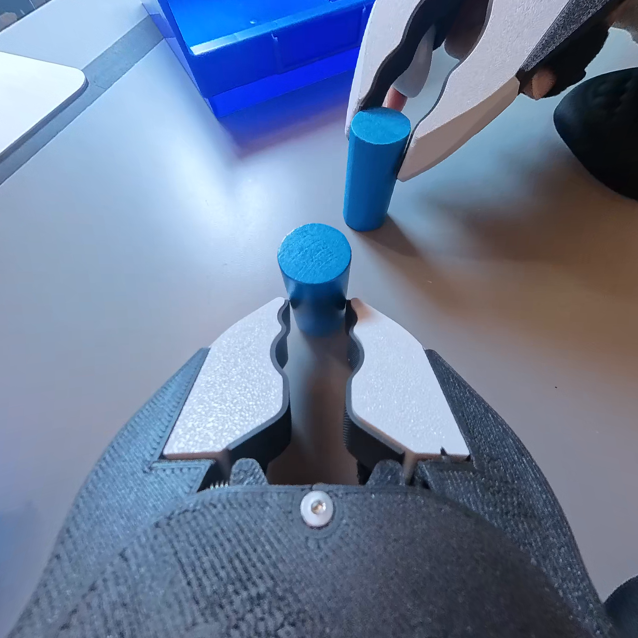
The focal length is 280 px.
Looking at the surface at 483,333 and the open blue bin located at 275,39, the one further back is the open blue bin located at 275,39.
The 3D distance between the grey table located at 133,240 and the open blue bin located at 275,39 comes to 17.6cm.
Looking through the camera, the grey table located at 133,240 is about 19.0cm away.
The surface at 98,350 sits 15.9cm from the camera.
